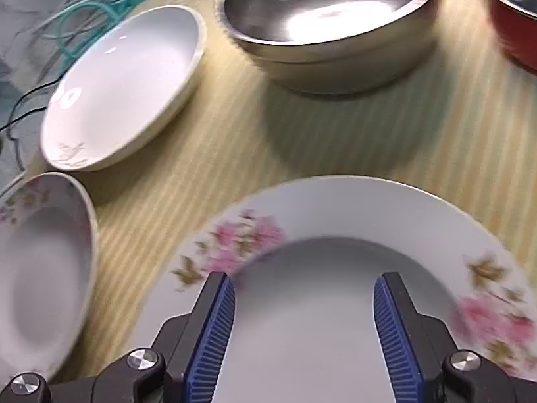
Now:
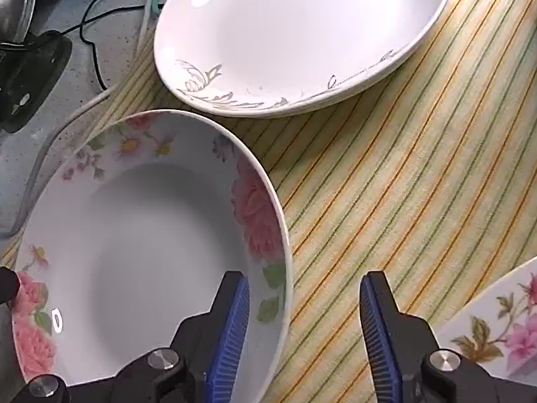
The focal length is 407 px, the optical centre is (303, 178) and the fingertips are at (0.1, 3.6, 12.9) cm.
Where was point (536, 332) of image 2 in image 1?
[224, 262]
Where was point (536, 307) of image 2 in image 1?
[222, 246]
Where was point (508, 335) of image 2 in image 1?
[206, 265]
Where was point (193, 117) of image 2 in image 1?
[57, 174]
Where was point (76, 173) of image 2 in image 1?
[0, 223]
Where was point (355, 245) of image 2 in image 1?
[146, 237]
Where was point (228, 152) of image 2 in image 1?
[73, 191]
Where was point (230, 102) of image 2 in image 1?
[82, 163]
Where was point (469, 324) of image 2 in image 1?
[181, 261]
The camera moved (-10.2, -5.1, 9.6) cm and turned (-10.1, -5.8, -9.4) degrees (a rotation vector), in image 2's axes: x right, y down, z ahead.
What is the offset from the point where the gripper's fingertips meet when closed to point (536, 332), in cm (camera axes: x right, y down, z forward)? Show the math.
Same point in image 1: (224, 262)
Lens distortion: too large to triangulate
Depth ≈ 11.5 cm
Right of the camera ≈ 7.9 cm
Down from the camera ≈ 5.2 cm
Offset = (right, down, depth) − fingertips = (7.9, 5.2, 11.5) − (0.1, 3.6, 12.9) = (7.8, 1.6, -1.4) cm
Would closing now pinch that exact spot? no
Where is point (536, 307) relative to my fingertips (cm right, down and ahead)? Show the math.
Same point in image 1: (222, 246)
Lens distortion: too large to triangulate
Depth ≈ 11.7 cm
Right of the camera ≈ 7.9 cm
Down from the camera ≈ 4.4 cm
Offset = (right, down, depth) − fingertips = (7.9, 4.4, 11.7) − (0.1, 3.6, 12.9) = (7.8, 0.8, -1.2) cm
Would closing now pinch that exact spot? no
